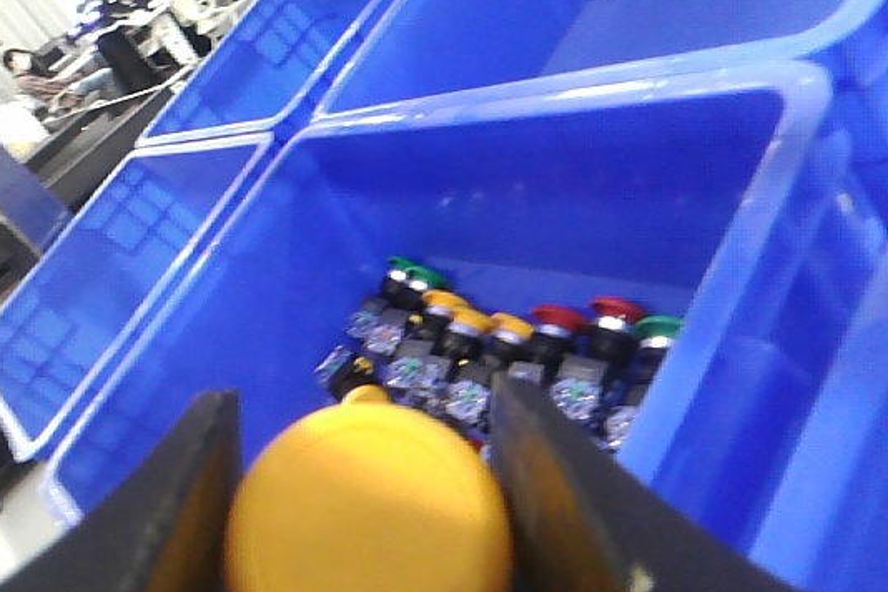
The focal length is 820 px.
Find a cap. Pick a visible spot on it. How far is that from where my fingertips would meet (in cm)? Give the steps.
Where the fingertips would meet: pixel (371, 446), depth ~ 11.7 cm
Cap: pixel (371, 527), depth ~ 10.1 cm
Ahead = object depth - fingertip depth = 10.1 - 11.7 = -1.6 cm
Right of the fingertips ~ 0.0 cm
Down from the fingertips ~ 0.6 cm
Straight-line distance = sqrt(ahead**2 + right**2 + down**2) = sqrt((-1.6)**2 + 0.0**2 + 0.6**2) = 1.7 cm
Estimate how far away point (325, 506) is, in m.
0.102
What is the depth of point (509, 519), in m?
0.104
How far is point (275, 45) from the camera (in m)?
1.146
